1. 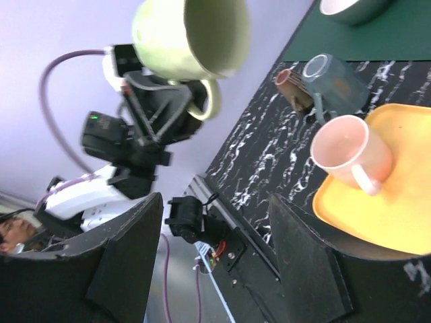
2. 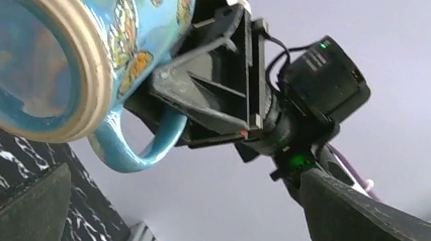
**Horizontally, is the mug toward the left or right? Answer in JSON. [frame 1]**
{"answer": "right"}

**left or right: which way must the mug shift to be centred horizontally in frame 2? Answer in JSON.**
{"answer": "right"}

